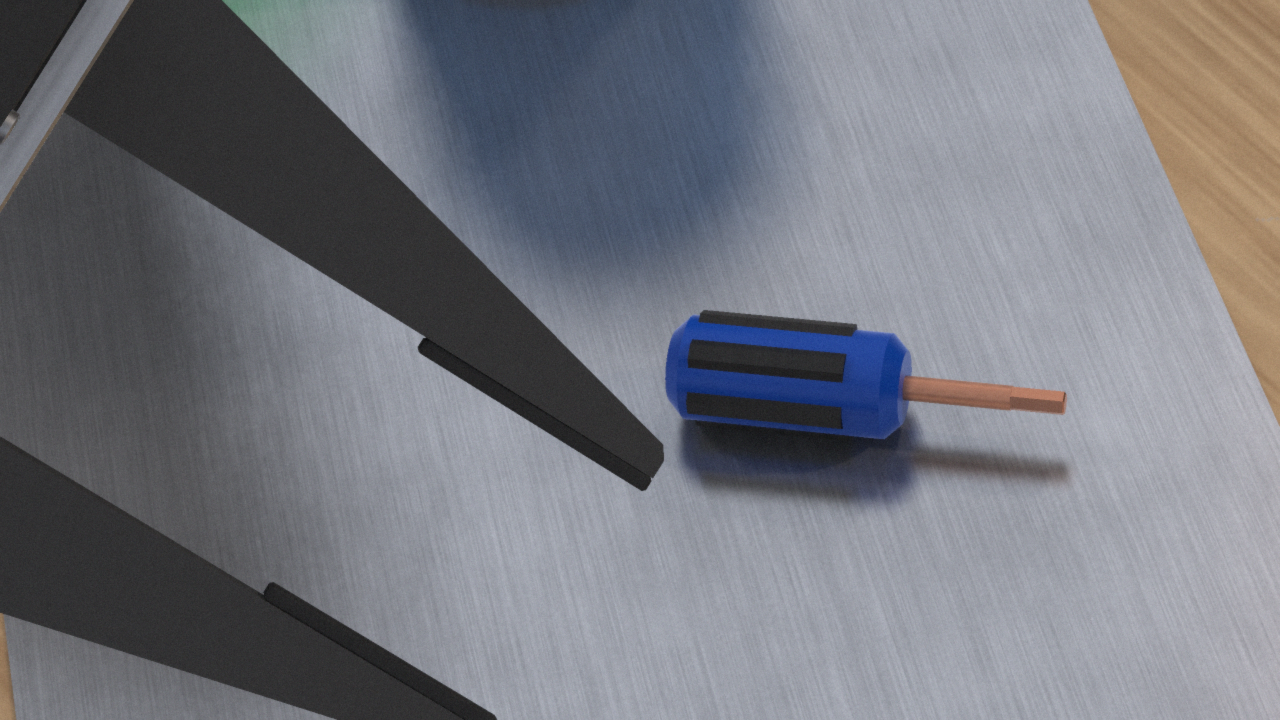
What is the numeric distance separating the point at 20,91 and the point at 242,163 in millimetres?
41

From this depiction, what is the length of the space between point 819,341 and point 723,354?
0.02 m

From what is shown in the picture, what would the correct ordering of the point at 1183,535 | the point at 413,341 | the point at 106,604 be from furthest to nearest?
the point at 413,341 → the point at 1183,535 → the point at 106,604

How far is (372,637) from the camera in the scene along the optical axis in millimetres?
623

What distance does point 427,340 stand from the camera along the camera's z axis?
19.25 inches

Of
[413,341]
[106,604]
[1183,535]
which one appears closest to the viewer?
[106,604]

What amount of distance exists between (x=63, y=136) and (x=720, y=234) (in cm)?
14.7

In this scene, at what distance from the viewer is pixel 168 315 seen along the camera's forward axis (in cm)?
68.0

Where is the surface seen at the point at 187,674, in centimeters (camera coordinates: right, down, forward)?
(-8.4, 5.8, 62.3)

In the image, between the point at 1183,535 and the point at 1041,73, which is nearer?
the point at 1183,535

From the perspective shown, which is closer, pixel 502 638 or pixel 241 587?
pixel 241 587

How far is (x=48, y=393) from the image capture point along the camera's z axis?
0.67 m

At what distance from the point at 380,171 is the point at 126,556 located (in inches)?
2.62

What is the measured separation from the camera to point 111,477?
0.66 meters

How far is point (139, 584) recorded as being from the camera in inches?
19.09

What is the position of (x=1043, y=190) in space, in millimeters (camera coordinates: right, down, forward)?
(80, -34, 670)

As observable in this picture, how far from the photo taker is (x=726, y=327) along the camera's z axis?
632mm

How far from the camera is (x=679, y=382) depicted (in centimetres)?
63.0

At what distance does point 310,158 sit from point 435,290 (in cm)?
2.6

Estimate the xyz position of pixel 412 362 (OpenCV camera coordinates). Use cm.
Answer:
(-4.5, 0.0, 66.3)

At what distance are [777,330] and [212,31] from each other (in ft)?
0.59

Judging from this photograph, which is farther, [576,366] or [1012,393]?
[1012,393]

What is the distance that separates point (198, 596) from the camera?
0.49 meters
